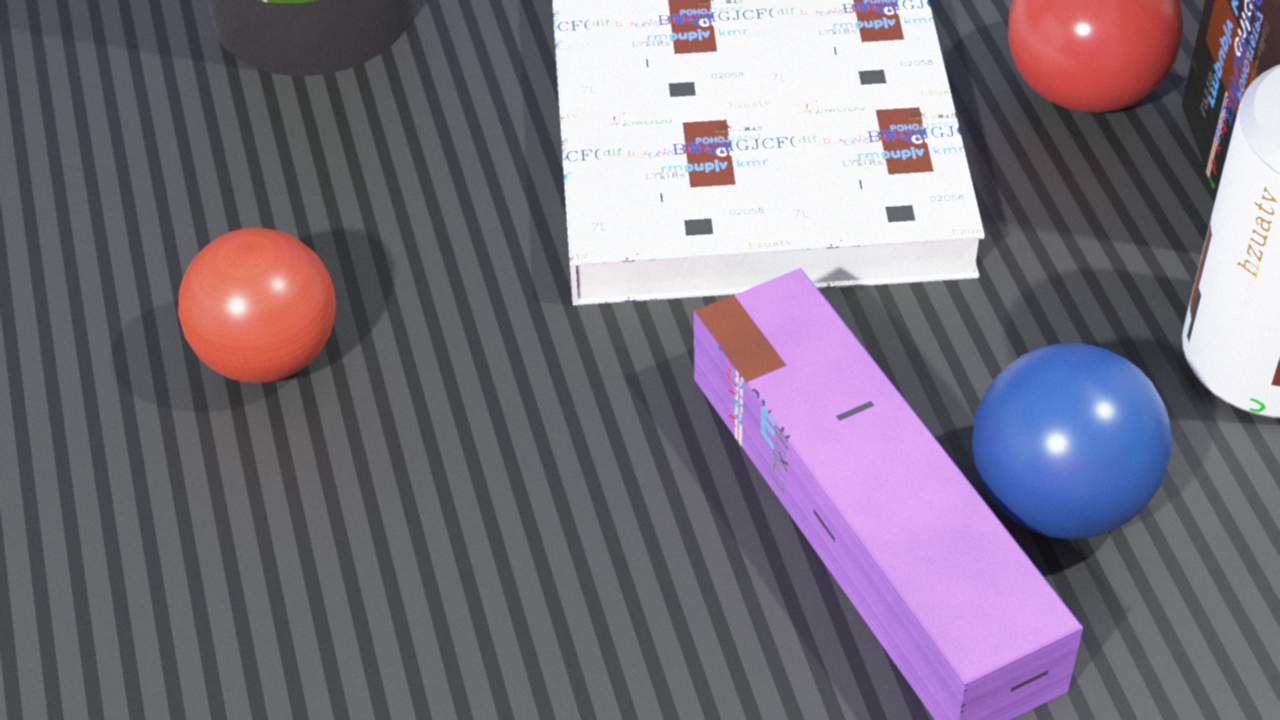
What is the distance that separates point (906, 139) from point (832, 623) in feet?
0.706

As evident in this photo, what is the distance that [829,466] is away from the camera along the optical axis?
731 mm

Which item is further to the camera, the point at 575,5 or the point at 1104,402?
the point at 575,5

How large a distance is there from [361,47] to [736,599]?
0.315 m

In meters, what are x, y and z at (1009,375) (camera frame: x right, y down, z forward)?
(0.124, 0.005, 0.734)

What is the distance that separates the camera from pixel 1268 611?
737mm

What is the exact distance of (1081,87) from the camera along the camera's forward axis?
86.2 centimetres

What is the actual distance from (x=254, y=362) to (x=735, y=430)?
0.174 meters

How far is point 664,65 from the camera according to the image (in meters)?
0.887

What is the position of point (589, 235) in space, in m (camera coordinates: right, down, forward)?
(-0.019, -0.047, 0.826)

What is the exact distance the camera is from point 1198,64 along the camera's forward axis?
87.0cm

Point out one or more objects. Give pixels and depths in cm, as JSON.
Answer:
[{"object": "box", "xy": [884, 505], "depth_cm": 72.0}]

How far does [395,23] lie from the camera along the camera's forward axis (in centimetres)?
92.9

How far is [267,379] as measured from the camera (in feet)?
2.602

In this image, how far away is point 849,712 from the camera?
71.5 cm

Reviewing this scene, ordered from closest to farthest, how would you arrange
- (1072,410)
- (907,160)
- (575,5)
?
(1072,410) < (907,160) < (575,5)

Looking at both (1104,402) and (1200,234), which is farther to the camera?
(1200,234)

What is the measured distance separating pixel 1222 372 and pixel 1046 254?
93 mm
